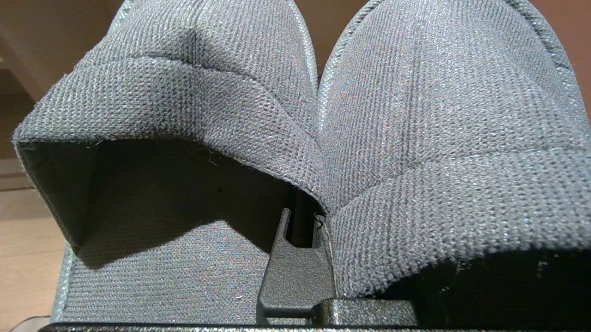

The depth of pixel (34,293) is 74 cm.
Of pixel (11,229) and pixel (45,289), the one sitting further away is pixel (11,229).
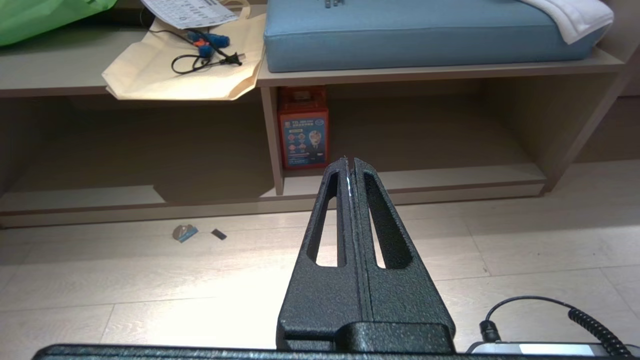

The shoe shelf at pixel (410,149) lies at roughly 105 cm from the camera.
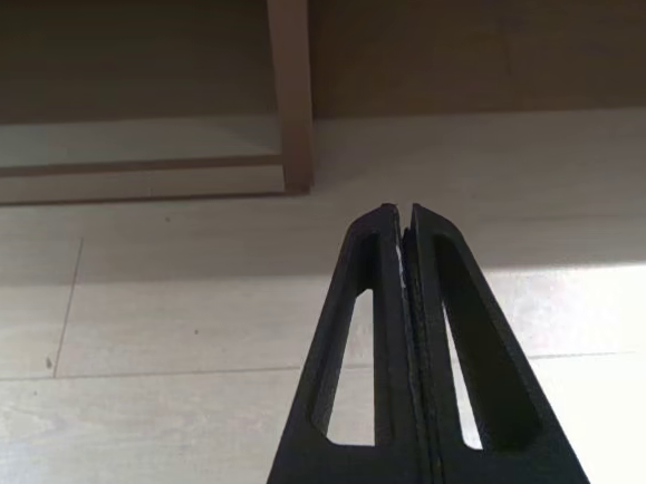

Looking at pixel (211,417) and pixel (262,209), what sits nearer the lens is pixel (211,417).
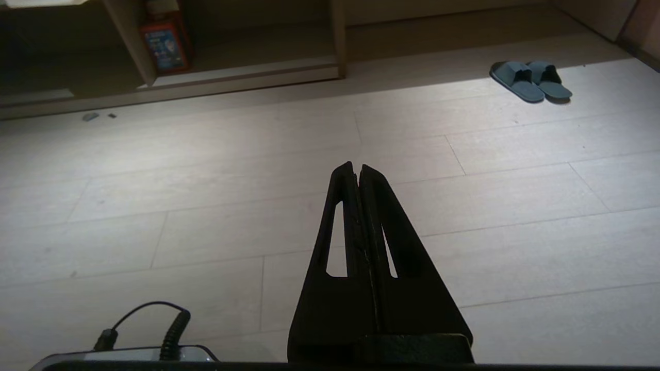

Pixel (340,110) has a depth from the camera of 127 cm.
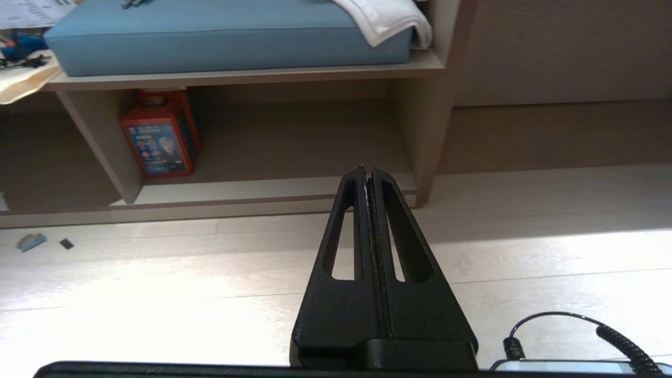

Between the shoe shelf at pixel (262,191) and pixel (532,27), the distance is 106 cm.
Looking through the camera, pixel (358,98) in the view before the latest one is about 133 cm away.
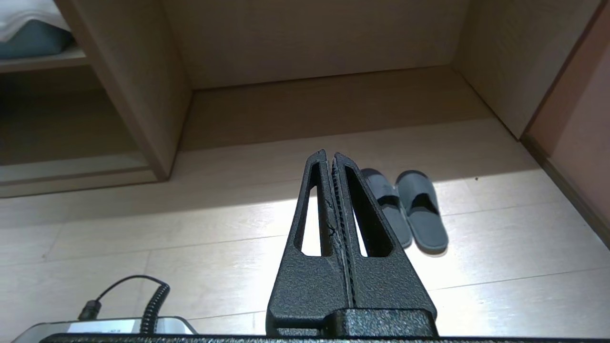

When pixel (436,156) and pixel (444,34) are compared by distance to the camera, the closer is pixel (436,156).
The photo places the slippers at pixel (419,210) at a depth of 85 cm.
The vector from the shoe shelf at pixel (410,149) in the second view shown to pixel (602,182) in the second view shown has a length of 63 cm.
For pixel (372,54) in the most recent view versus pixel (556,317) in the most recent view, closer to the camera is pixel (556,317) in the most recent view.
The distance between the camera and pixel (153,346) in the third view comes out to 83 cm.
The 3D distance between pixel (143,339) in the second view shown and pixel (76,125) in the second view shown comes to 85 cm.
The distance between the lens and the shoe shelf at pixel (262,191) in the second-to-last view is 95 cm.
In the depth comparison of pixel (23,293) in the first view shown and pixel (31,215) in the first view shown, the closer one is pixel (23,293) in the first view shown.
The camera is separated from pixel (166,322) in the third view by 84 cm.
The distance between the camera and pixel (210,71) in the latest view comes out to 129 cm.
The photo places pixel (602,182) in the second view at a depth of 104 cm.
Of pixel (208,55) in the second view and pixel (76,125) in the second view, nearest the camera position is pixel (208,55) in the second view.
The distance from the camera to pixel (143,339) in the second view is 69 cm.
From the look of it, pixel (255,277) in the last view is 77 cm from the camera.
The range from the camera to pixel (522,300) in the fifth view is 80 cm.
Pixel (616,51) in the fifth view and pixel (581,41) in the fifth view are 16 cm apart.
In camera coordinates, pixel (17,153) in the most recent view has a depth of 102 cm.
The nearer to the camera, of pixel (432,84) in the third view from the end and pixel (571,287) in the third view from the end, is pixel (571,287) in the third view from the end.
